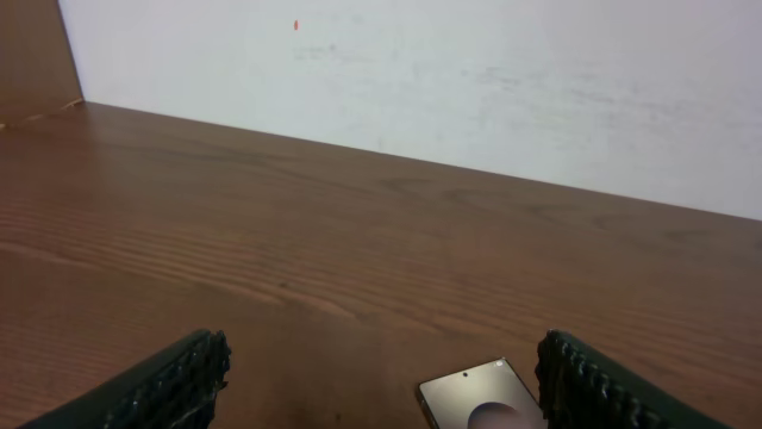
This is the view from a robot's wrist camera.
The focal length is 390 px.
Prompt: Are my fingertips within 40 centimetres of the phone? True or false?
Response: true

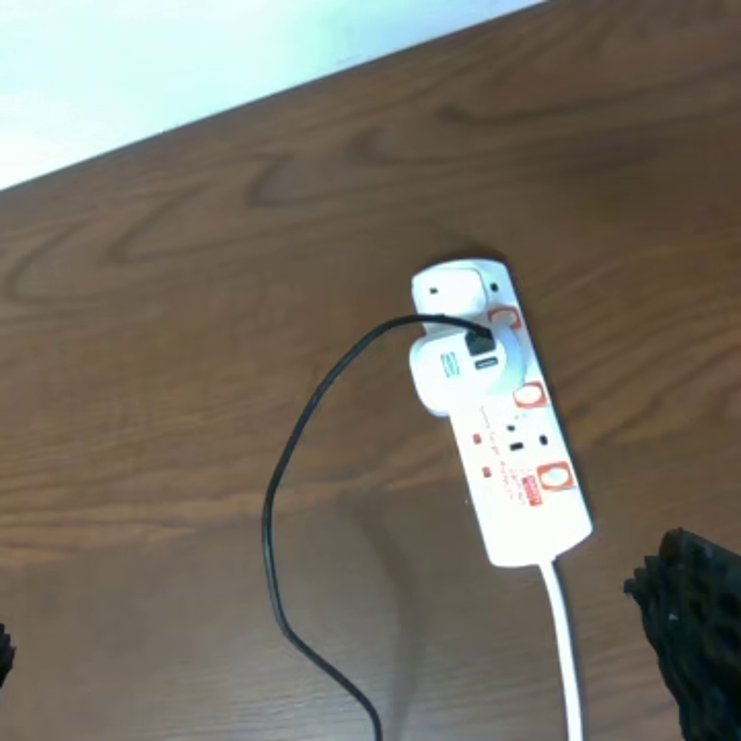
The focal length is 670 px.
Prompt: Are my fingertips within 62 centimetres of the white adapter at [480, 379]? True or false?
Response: true

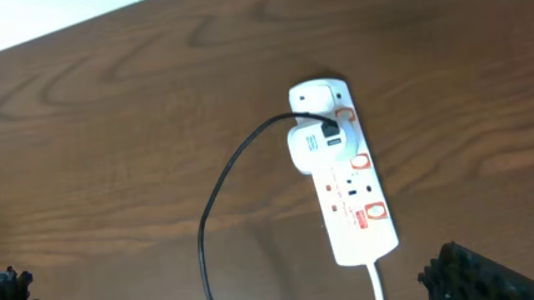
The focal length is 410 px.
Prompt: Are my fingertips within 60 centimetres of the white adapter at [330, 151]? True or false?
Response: true

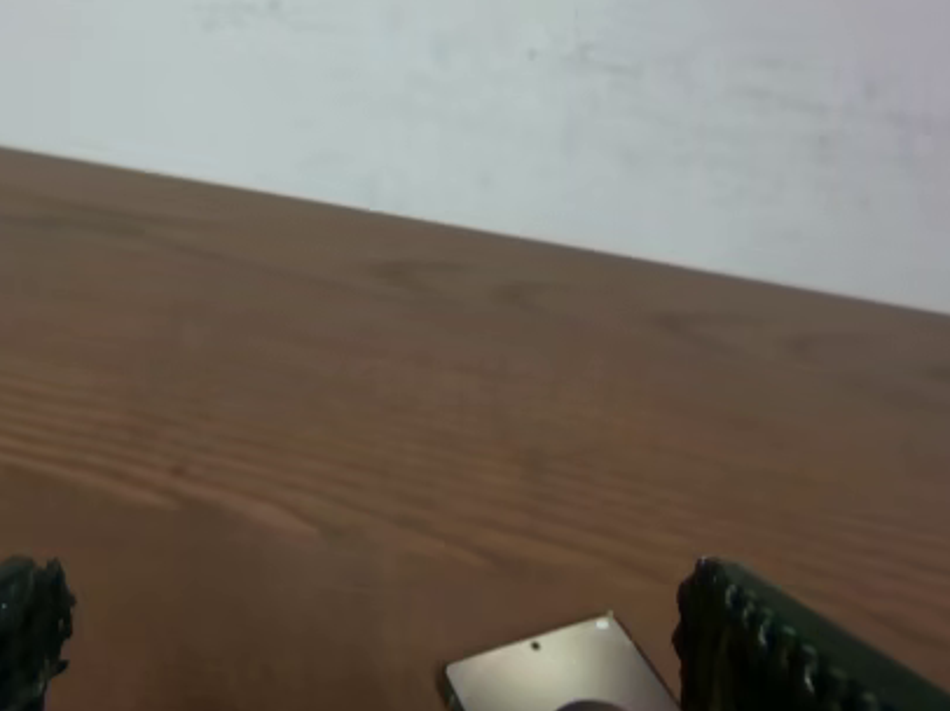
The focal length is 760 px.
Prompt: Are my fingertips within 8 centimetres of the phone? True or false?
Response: false

